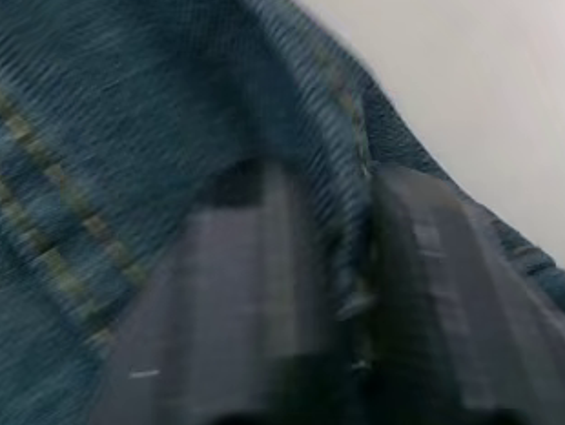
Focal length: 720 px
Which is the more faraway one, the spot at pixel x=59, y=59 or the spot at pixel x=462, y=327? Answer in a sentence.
Looking at the spot at pixel x=59, y=59 and the spot at pixel x=462, y=327, the one further back is the spot at pixel x=59, y=59.

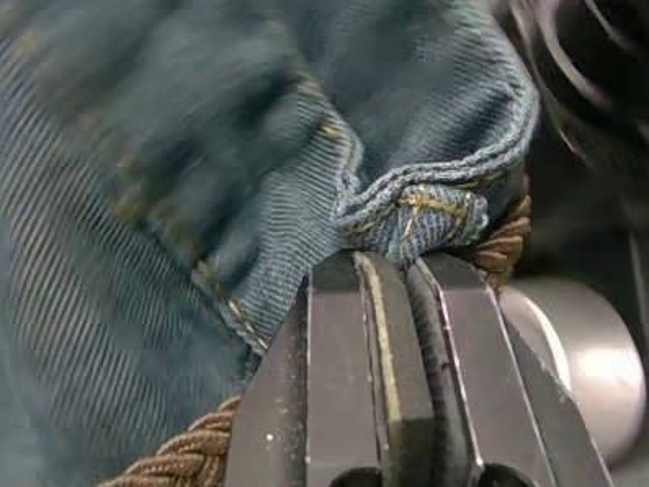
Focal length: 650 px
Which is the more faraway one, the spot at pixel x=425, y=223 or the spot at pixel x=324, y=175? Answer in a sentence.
Looking at the spot at pixel x=425, y=223 and the spot at pixel x=324, y=175, the one further back is the spot at pixel x=324, y=175.

